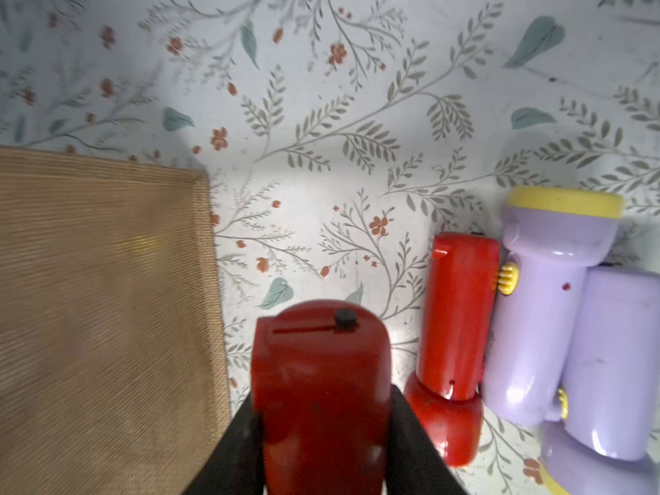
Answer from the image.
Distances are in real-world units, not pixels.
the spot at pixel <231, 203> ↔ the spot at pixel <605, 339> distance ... 24.5 centimeters
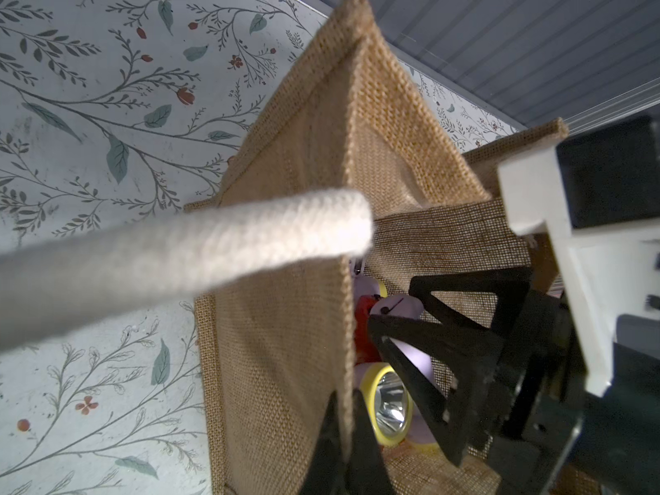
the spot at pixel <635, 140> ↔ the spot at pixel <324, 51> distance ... 10.3 centimeters
